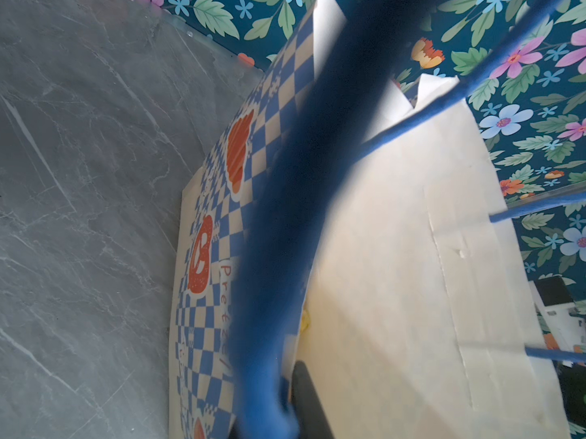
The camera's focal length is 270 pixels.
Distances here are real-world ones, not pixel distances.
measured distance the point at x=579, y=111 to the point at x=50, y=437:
91 centimetres.
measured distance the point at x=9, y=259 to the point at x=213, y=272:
26 centimetres.
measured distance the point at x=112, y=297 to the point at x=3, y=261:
10 centimetres.
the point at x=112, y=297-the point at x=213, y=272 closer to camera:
The point at x=213, y=272.
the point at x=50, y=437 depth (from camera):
23 centimetres.
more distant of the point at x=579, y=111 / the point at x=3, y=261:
The point at x=579, y=111.
